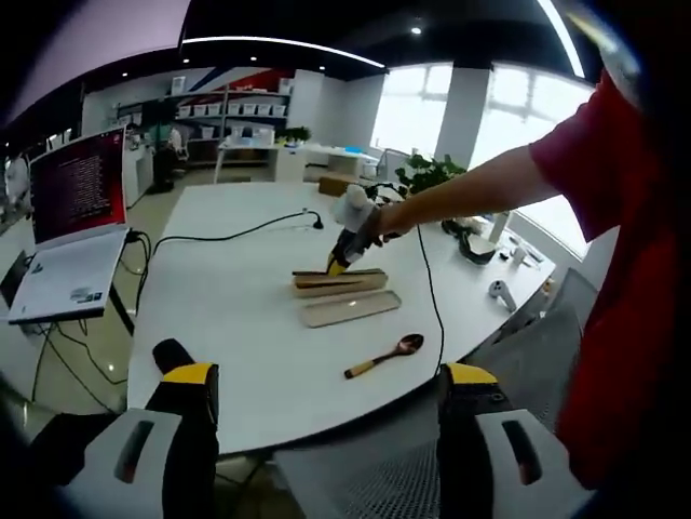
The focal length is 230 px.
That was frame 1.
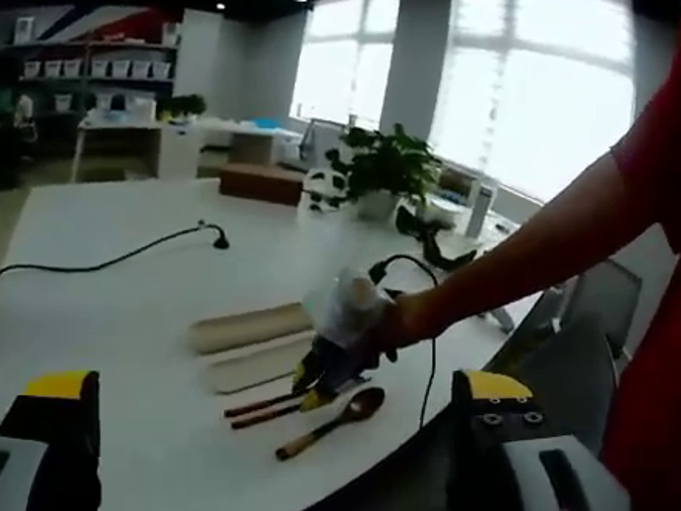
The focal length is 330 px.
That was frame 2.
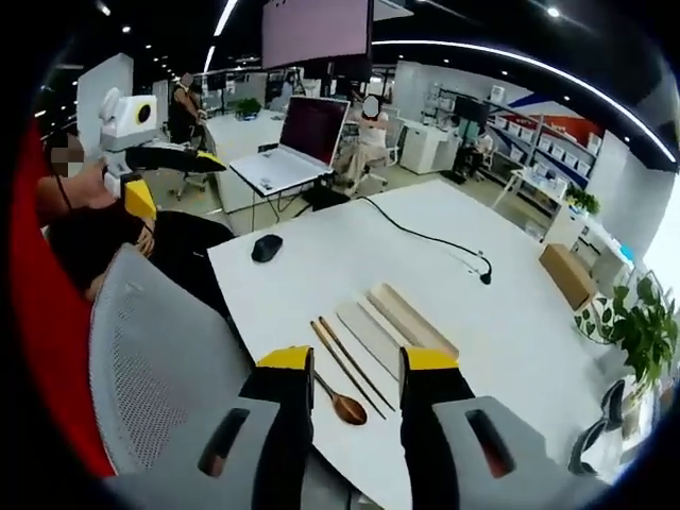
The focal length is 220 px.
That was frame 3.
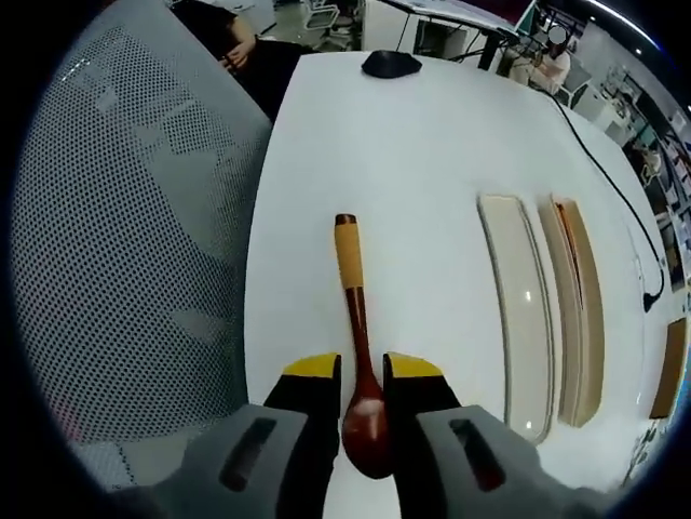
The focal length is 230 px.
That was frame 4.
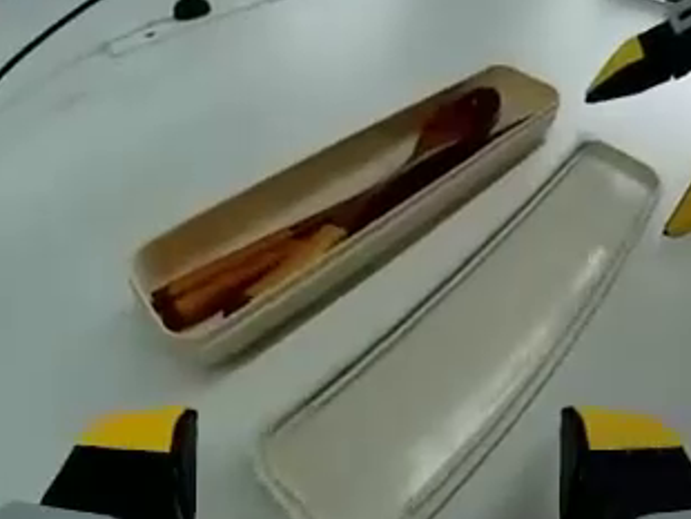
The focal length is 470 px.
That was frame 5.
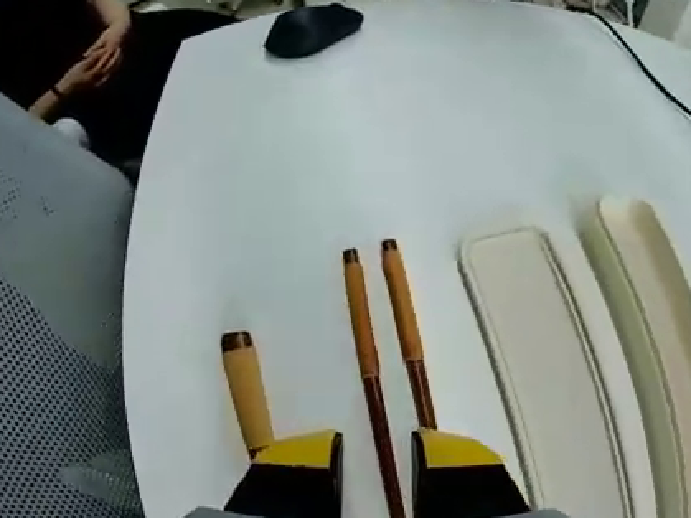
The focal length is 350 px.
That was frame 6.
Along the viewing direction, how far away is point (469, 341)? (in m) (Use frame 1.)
0.4 m
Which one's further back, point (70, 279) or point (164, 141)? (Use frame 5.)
Point (164, 141)
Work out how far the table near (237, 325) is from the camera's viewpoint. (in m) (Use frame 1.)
0.4 m
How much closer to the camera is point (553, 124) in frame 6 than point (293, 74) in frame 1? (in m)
3.9 m
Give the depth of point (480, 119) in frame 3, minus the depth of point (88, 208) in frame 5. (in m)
2.9 m
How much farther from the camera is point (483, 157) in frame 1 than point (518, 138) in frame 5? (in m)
2.0 m
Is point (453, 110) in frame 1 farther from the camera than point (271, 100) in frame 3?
No
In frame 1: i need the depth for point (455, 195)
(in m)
0.3 m
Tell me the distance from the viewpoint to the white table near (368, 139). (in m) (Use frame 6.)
0.2 m
